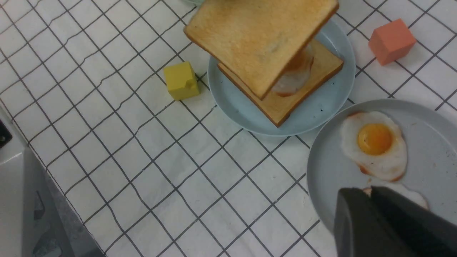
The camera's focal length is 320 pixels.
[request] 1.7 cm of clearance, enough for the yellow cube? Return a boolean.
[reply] False
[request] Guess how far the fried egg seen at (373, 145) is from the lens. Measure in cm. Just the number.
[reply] 38.0
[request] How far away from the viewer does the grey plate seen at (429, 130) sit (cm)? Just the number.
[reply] 38.3
